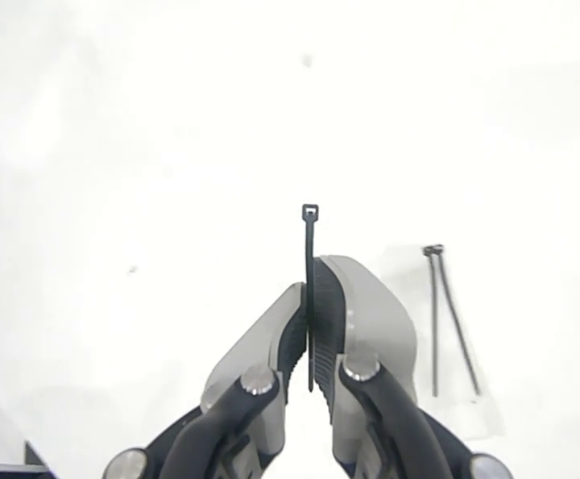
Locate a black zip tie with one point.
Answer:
(309, 239)

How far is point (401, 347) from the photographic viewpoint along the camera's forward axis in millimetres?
93

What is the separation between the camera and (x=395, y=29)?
0.767 feet

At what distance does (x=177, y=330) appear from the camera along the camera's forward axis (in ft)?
0.907

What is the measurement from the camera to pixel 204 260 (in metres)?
0.272

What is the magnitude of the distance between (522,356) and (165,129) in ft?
0.954

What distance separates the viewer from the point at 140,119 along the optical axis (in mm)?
304

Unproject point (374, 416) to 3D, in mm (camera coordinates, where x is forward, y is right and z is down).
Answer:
(73, 19, 39)

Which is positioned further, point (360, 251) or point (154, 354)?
point (154, 354)

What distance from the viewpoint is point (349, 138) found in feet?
0.784

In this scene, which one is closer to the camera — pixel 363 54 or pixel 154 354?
pixel 363 54

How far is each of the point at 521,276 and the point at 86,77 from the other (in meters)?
0.362

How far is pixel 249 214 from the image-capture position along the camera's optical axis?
26.1 centimetres

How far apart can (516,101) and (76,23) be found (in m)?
0.347

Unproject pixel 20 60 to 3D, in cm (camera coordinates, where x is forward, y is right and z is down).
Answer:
(35.9, -24.1, -15.6)

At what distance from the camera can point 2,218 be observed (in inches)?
14.07

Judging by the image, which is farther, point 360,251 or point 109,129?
point 109,129

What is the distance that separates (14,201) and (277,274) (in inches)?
10.74
